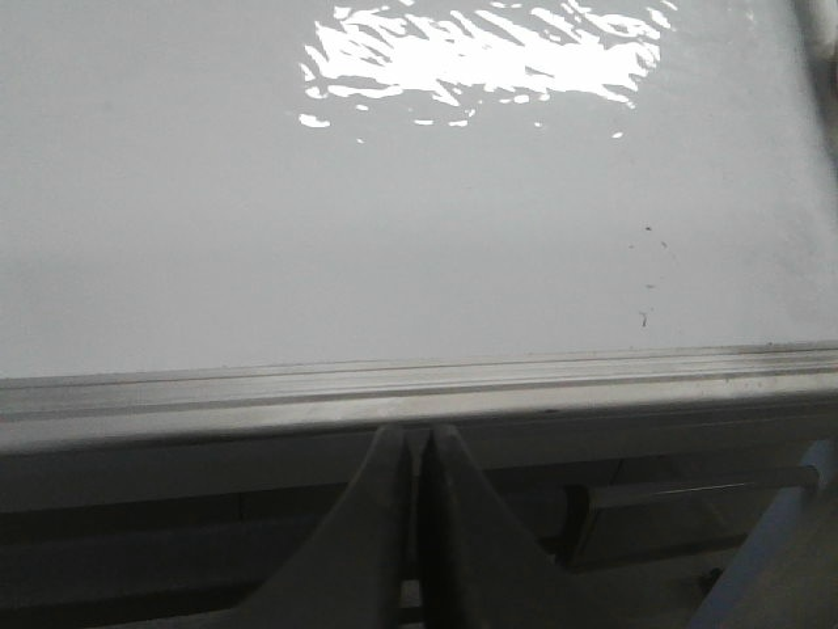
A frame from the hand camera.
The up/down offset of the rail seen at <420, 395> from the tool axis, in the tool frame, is 28 mm down.
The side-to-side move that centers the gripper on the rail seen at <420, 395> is 2 mm right.
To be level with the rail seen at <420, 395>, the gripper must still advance 76 mm.
